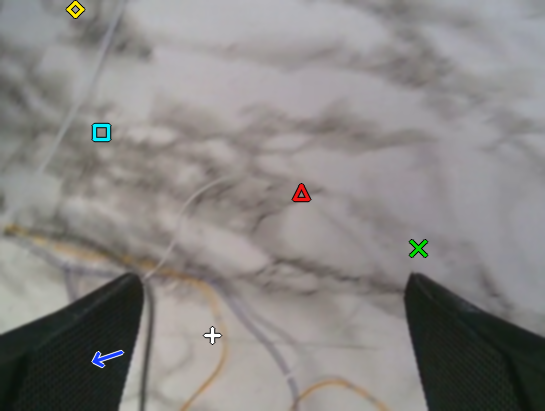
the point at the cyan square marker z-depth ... 0.33 m
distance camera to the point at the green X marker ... 0.30 m
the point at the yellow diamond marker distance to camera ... 0.36 m
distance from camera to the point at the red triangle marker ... 0.31 m
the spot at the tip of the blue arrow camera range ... 0.11 m
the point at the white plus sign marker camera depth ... 0.29 m
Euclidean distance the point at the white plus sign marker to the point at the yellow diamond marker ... 0.26 m
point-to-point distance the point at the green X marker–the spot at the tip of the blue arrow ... 0.23 m
